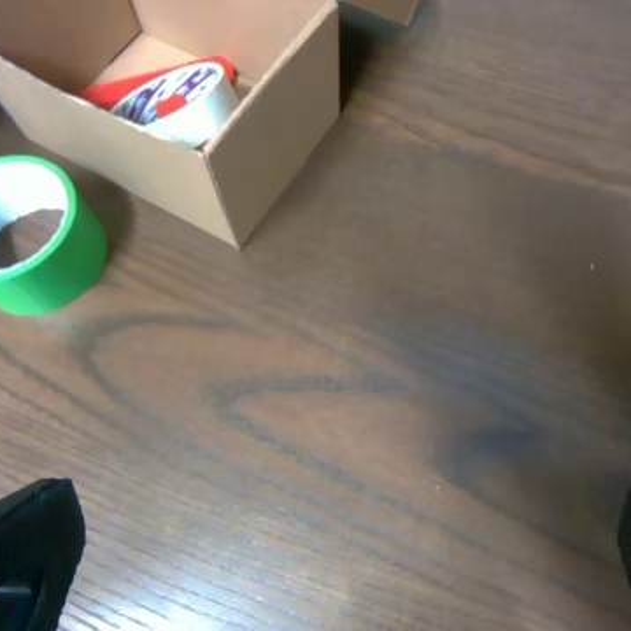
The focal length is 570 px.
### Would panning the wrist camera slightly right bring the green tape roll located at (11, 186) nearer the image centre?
no

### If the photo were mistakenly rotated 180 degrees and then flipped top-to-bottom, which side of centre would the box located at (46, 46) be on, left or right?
right

